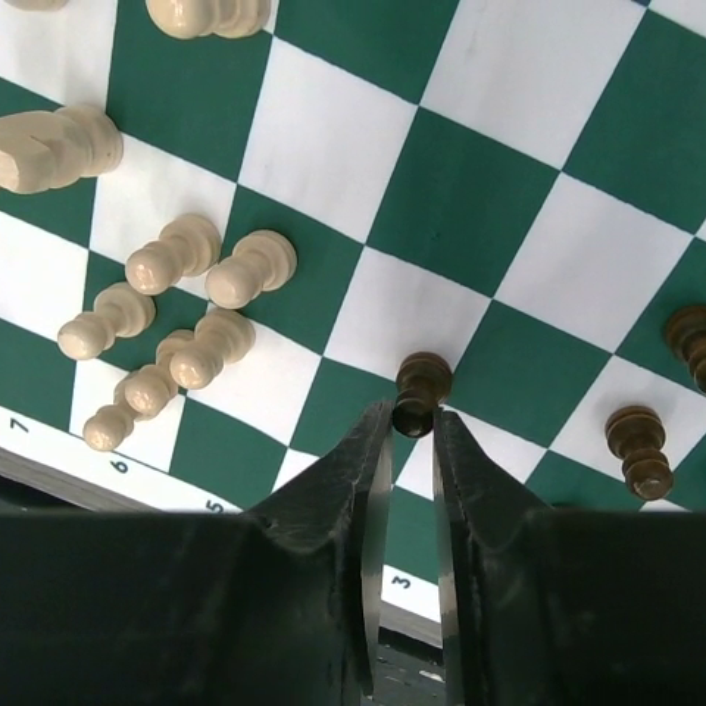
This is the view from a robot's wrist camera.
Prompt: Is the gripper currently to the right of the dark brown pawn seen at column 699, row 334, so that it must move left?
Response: No

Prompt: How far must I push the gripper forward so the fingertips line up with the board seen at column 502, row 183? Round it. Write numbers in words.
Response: Four centimetres

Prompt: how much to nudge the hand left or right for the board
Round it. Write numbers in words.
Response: Right two centimetres

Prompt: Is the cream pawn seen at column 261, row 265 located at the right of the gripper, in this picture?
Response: No

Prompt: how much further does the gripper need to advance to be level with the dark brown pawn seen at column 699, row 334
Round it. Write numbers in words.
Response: One centimetre

